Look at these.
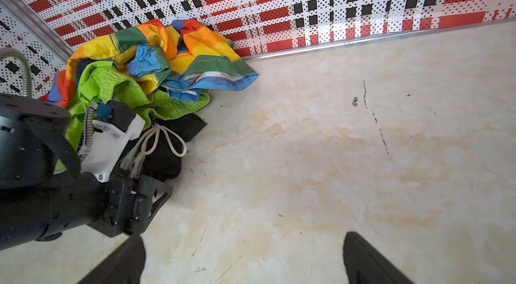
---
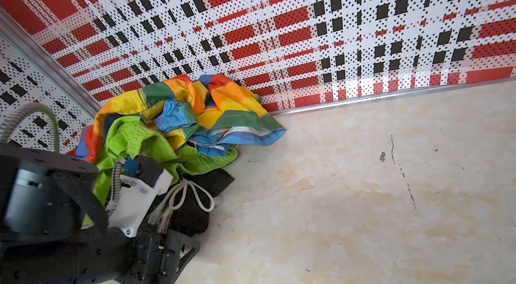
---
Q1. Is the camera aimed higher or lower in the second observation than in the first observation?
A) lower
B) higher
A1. B

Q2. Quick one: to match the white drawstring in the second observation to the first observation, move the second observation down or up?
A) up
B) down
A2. A

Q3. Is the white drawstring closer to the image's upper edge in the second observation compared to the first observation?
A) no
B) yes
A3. A

